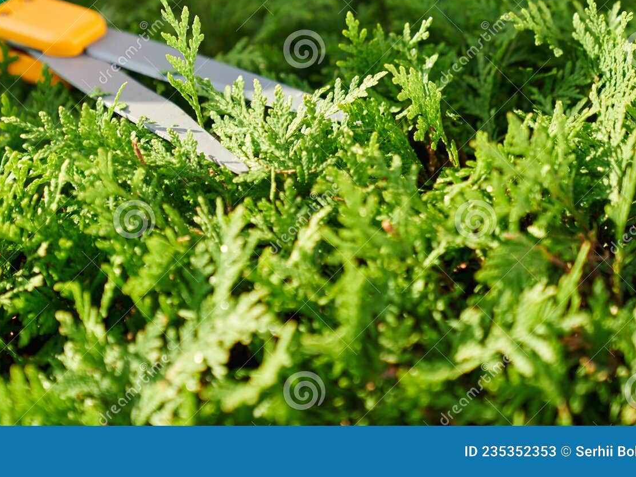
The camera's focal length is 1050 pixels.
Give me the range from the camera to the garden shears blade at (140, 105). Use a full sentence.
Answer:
In camera coordinates, the garden shears blade at (140, 105) has a depth of 0.565m.
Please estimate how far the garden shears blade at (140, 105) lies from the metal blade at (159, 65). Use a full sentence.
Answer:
Between the garden shears blade at (140, 105) and the metal blade at (159, 65), the distance is 0.037m.
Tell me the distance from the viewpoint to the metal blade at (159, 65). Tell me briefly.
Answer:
The depth at the metal blade at (159, 65) is 0.592m.
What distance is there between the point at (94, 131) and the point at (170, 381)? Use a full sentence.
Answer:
The Euclidean distance from the point at (94, 131) to the point at (170, 381) measures 0.134m.
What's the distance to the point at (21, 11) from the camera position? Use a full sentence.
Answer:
Judging by eye, the point at (21, 11) is 0.631m from the camera.
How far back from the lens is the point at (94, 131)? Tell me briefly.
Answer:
The point at (94, 131) lies at roughly 0.519m from the camera.
